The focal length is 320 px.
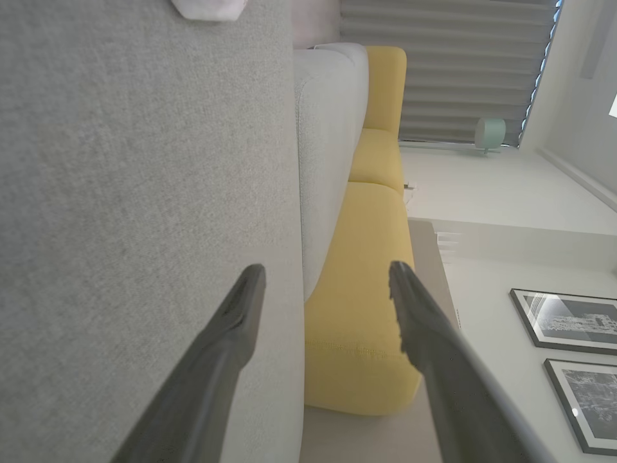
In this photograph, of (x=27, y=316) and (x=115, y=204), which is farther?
(x=115, y=204)

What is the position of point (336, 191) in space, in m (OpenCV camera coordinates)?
(0.081, -0.116, 0.910)

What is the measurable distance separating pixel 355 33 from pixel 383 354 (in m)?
3.44

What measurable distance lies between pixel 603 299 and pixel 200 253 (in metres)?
2.35

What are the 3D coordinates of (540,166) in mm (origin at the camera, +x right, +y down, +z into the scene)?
(2261, -636, 2931)

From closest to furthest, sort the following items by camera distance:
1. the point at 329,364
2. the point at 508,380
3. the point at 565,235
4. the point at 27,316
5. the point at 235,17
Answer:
the point at 27,316 → the point at 235,17 → the point at 329,364 → the point at 508,380 → the point at 565,235

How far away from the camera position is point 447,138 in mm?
3590

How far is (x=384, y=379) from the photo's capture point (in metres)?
0.80

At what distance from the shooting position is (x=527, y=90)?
10.507ft

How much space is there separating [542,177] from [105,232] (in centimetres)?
343.4

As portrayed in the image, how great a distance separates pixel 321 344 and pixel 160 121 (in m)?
0.75

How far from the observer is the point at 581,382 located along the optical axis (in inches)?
48.94

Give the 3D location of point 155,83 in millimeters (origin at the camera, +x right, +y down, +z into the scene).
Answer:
(-65, -63, 138)

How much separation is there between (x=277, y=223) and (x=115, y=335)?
0.20 metres

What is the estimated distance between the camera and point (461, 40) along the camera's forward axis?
310.2 cm

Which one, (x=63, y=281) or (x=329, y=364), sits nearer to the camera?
(x=63, y=281)

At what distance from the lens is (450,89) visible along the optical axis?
333.6cm

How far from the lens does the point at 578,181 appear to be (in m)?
2.59

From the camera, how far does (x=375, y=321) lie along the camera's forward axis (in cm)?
84.7

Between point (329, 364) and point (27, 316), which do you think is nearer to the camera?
point (27, 316)

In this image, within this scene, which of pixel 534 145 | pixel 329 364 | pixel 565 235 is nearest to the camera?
pixel 329 364

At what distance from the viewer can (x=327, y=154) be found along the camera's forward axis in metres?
0.72

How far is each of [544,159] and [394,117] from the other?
179.5 cm
